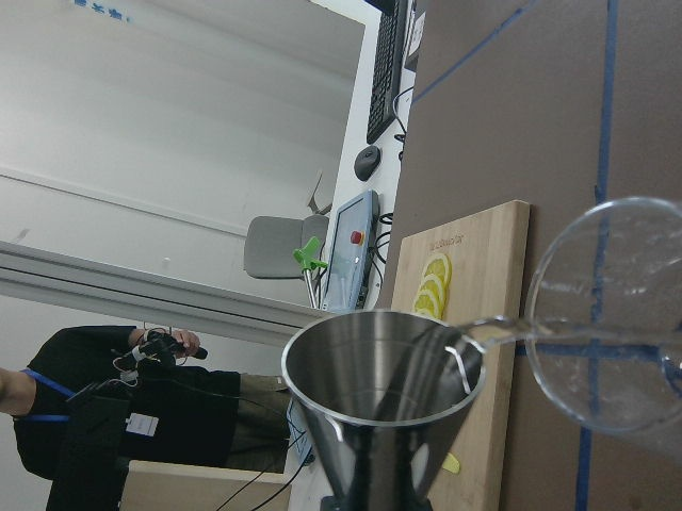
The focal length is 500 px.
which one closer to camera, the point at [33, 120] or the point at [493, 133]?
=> the point at [493, 133]
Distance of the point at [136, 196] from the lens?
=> roughly 95.7 inches
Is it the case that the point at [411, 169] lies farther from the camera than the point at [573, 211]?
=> yes
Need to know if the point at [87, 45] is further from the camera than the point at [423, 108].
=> yes
